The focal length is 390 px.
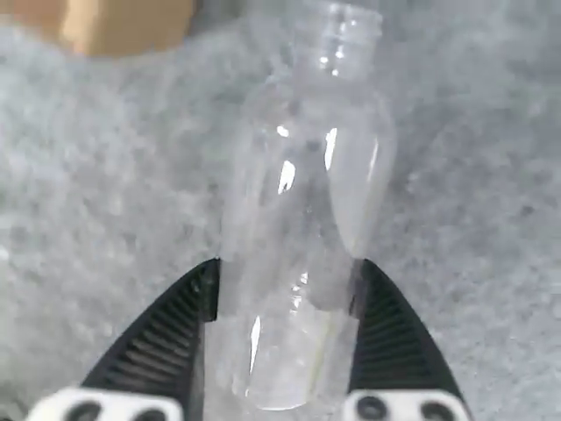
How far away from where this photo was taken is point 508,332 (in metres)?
0.15

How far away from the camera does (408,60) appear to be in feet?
0.36

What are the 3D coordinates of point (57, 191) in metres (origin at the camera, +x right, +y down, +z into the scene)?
(-0.078, -0.007, 0.134)

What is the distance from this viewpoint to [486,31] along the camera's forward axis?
0.10m

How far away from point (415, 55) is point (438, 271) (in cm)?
7.3

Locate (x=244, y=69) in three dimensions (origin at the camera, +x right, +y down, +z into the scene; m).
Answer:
(-0.013, -0.040, 0.113)

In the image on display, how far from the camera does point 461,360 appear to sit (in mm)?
157

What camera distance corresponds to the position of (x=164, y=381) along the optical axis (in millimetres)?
83

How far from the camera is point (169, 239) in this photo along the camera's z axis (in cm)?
14.0

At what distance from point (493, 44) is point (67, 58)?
11.9 centimetres

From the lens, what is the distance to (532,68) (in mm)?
108

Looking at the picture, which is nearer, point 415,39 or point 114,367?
point 114,367

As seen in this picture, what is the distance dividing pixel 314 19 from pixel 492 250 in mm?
93

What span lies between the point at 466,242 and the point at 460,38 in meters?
0.06

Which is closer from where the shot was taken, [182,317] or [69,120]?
[182,317]

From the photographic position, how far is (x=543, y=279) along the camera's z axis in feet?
0.45
